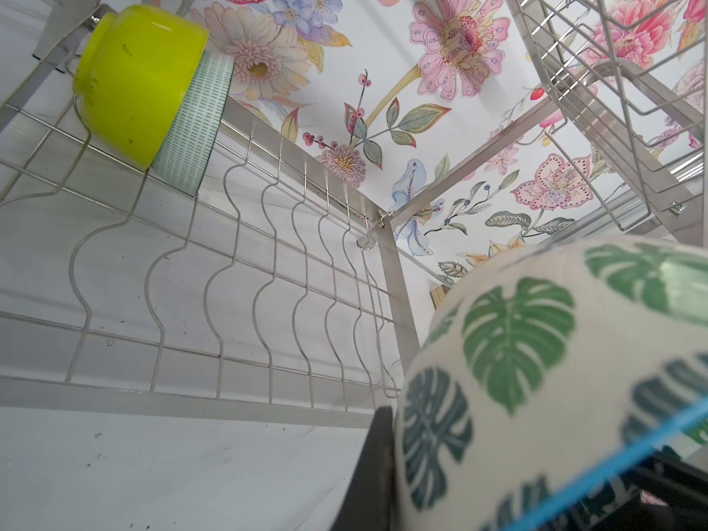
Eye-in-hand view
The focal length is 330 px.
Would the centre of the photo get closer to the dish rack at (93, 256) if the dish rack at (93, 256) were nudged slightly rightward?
Yes.
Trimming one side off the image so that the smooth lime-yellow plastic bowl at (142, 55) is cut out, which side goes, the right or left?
Left.
